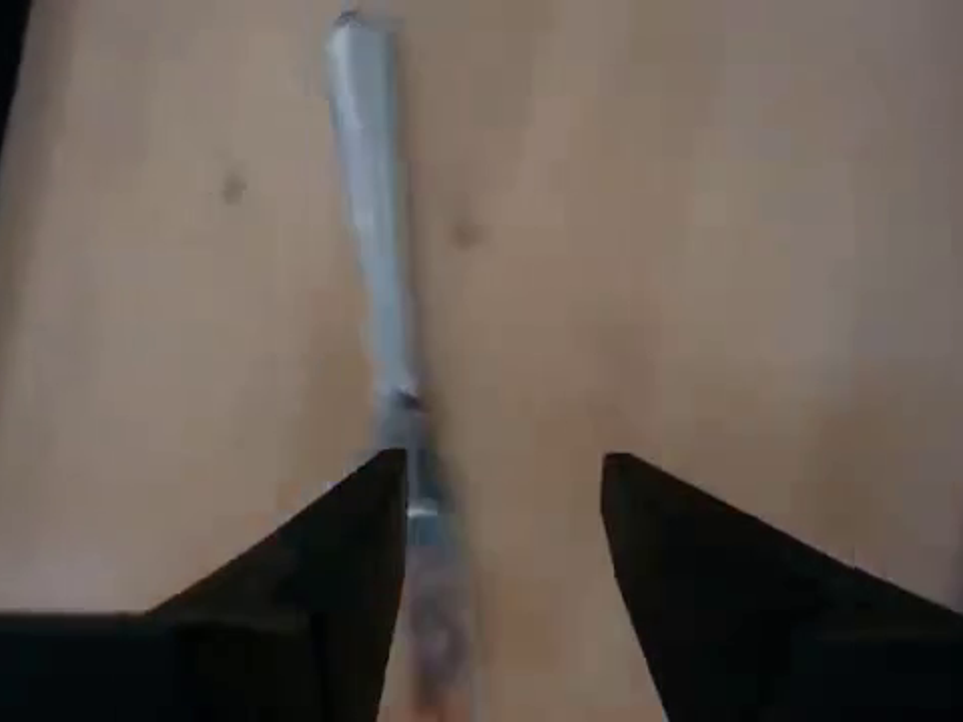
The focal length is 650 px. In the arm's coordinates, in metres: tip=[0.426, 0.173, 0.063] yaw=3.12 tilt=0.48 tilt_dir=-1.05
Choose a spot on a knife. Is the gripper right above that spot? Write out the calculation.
Knife: at (378, 301)
Spot straight below the gripper: (542, 457)
Offset right in the picture: about -0.043 m
Offset up in the picture: about 0.041 m
Picture right, in the arm's axes = (cos(yaw), sin(yaw)) = (cos(3.12), sin(3.12)) = (-1.000, 0.022)
Picture up, in the arm's axes = (-sin(yaw), cos(yaw)) = (-0.022, -1.000)
Move = offset right * picture right + offset up * picture up = -0.043 * (-1.000, 0.022) + 0.041 * (-0.022, -1.000) = (0.042, -0.042) m
Goal = tip + move = (0.426, 0.173) + (0.042, -0.042) = (0.468, 0.131) m
Distance to move = sqrt(0.042^2 + (-0.042)^2) = 0.059 m
Lined up (within 0.02 m)? 0.059 >= 0.02, so no
